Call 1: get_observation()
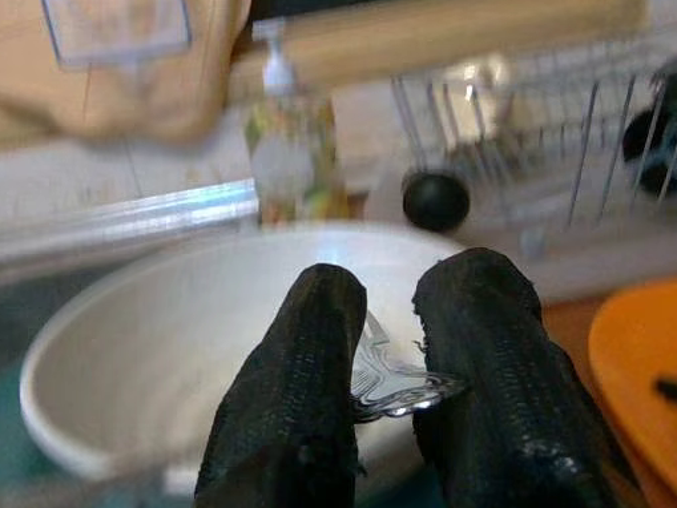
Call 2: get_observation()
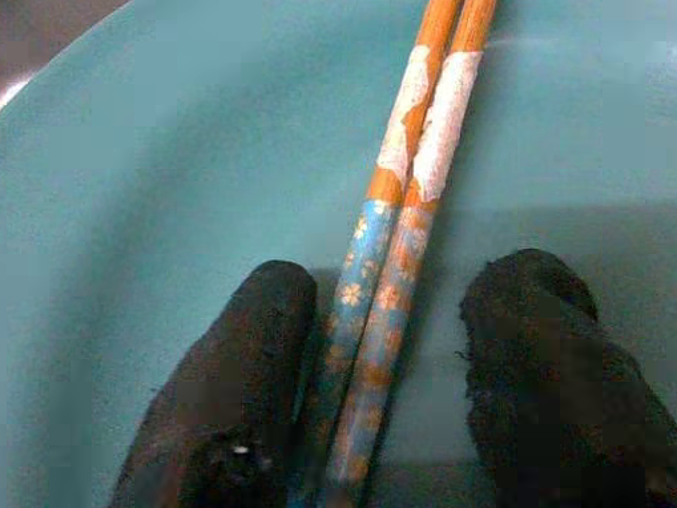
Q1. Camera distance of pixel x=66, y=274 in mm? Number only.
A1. 101

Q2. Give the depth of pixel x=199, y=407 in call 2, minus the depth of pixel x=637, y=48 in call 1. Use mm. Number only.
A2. -496

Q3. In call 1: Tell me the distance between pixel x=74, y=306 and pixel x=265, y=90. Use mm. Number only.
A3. 295

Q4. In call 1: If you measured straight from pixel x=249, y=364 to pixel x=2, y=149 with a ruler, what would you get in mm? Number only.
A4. 636

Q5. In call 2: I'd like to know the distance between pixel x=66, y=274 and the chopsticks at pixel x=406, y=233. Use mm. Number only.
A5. 64

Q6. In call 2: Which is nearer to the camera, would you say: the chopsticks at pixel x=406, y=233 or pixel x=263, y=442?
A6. pixel x=263, y=442

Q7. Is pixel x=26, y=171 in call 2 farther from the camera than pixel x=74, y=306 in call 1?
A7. no

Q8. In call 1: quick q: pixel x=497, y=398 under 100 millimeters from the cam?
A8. yes

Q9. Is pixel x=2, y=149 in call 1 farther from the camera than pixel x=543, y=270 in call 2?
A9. yes

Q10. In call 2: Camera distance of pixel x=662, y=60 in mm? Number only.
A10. 102

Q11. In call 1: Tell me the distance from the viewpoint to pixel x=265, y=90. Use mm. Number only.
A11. 458

